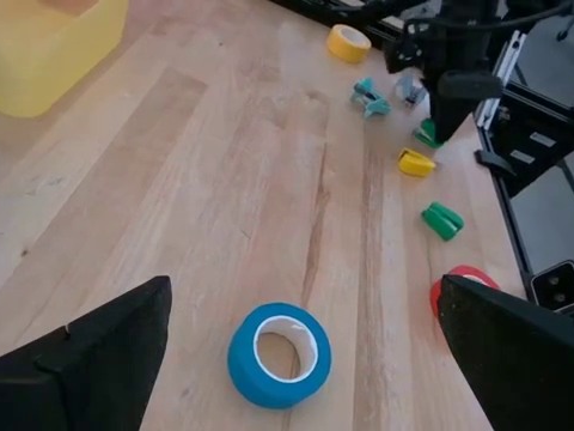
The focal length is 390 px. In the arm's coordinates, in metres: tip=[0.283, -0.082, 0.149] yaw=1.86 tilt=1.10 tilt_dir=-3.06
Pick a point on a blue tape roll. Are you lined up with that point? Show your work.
Blue tape roll: pixel (274, 393)
Spot straight below the gripper: (185, 418)
Offset right in the image ≈ 0.044 m
Offset up in the image ≈ 0.012 m
Image right, in the arm's axes = (cos(yaw), sin(yaw)) = (cos(1.86), sin(1.86)) = (-0.285, 0.958)
Image up, in the arm's axes = (-sin(yaw), cos(yaw)) = (-0.958, -0.285)
Move = offset right × image right + offset up × image up = 0.044 × (-0.285, 0.958) + 0.012 × (-0.958, -0.285) = (-0.024, 0.039) m
Target = tip + move = (0.283, -0.082) + (-0.024, 0.039) = (0.259, -0.043) m
Distance to move = √((-0.024)² + 0.039²) = 0.046 m
Lined up (within 0.02 m)? 0.046 ≥ 0.02, so no
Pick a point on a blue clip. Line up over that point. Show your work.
Blue clip: pixel (366, 96)
Spot straight below the gripper: (185, 418)
Offset right in the image ≈ 0.174 m
Offset up in the image ≈ 0.382 m
Image right, in the arm's axes = (cos(yaw), sin(yaw)) = (cos(1.86), sin(1.86)) = (-0.285, 0.958)
Image up, in the arm's axes = (-sin(yaw), cos(yaw)) = (-0.958, -0.285)
Move = offset right × image right + offset up × image up = 0.174 × (-0.285, 0.958) + 0.382 × (-0.958, -0.285) = (-0.416, 0.058) m
Target = tip + move = (0.283, -0.082) + (-0.416, 0.058) = (-0.133, -0.024) m
Distance to move = √((-0.416)² + 0.058²) = 0.420 m
Lined up to begin with (within 0.02 m)? 0.420 ≥ 0.02, so no
